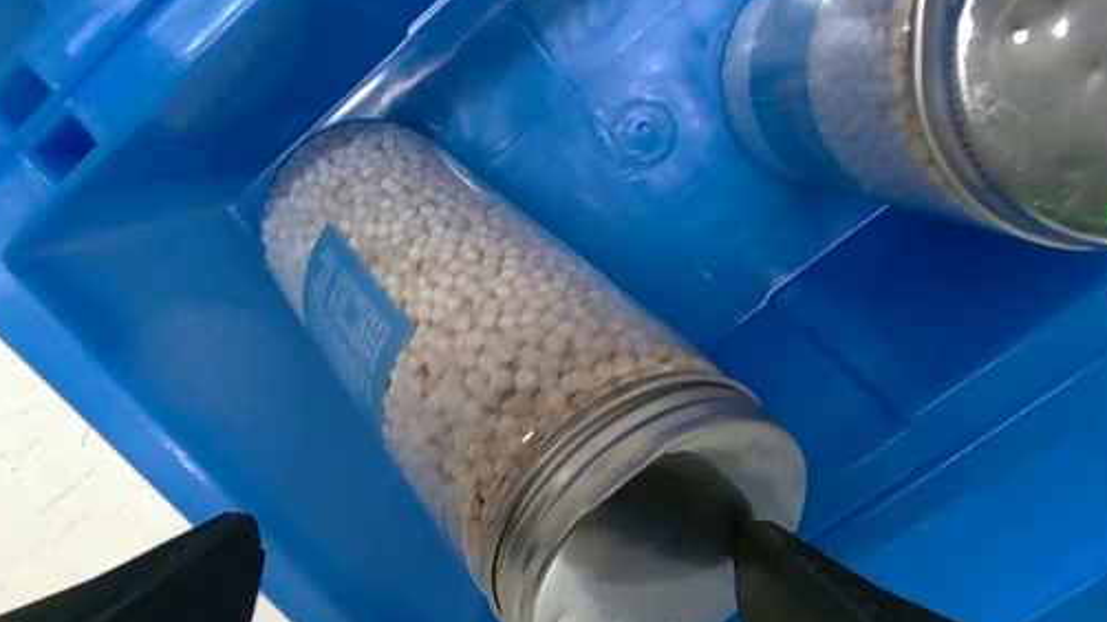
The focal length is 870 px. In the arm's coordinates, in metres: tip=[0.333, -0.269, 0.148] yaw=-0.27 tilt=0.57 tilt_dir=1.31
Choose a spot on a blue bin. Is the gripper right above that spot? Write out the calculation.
Blue bin: at (1017, 415)
Spot straight below the gripper: (492, 538)
Offset right in the picture ~ 0.099 m
Offset up in the picture ~ 0.016 m
Picture right, in the arm's axes = (cos(yaw), sin(yaw)) = (cos(-0.27), sin(-0.27)) = (0.964, -0.267)
Picture up, in the arm's axes = (-sin(yaw), cos(yaw)) = (0.267, 0.964)
Move = offset right * picture right + offset up * picture up = 0.099 * (0.964, -0.267) + 0.016 * (0.267, 0.964) = (0.100, -0.011) m
Target = tip + move = (0.333, -0.269) + (0.100, -0.011) = (0.433, -0.280) m
Distance to move = sqrt(0.100**2 + (-0.011)**2) = 0.101 m
Lined up (within 0.02 m)? 0.101 >= 0.02, so no
